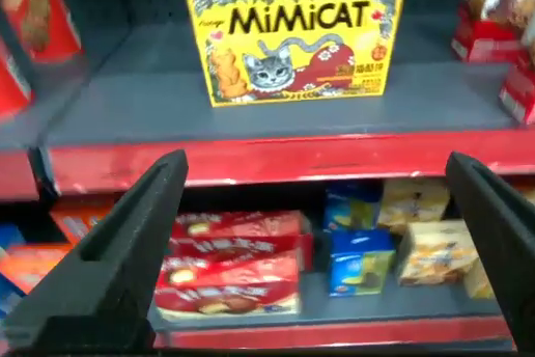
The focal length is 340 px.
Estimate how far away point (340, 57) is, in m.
0.312
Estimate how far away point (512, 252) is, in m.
0.087
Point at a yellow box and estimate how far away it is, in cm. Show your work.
Position in the image: (294, 39)
Edge pixels: (197, 45), (393, 45)
Size in pixels = 393 - 197 = 196 px
Real size ~ 17.6 cm
Distance = focal length * real size / size in pixels = 340 * 17.6 / 196 = 30.5 cm
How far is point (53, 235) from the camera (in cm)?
59.1
